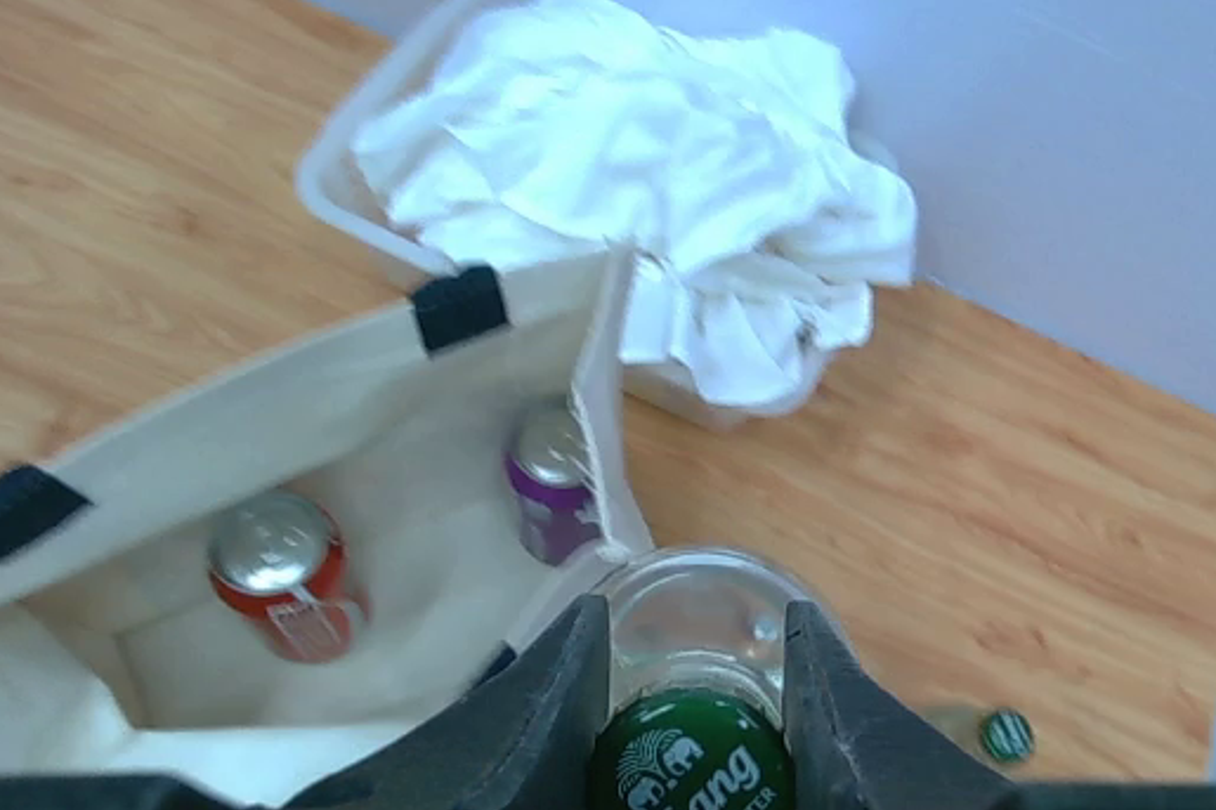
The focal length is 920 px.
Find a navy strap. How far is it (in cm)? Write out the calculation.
Position in the image: (459, 308)
Edges: (418, 322), (501, 294)
Apparent span = sqrt((501 - 418)^2 + (322 - 294)^2) = 88 px
Actual span: about 3.6 cm
Depth = focal length * actual span / apparent span = 920 * 3.6 / 88 = 37.6 cm
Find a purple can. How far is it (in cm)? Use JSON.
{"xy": [544, 459], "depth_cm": 50.2}
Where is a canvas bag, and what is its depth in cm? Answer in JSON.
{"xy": [423, 364], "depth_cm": 38.9}
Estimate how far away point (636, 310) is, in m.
0.537
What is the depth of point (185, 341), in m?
0.609
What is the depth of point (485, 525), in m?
0.593
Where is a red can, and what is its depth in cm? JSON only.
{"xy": [277, 549], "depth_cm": 44.7}
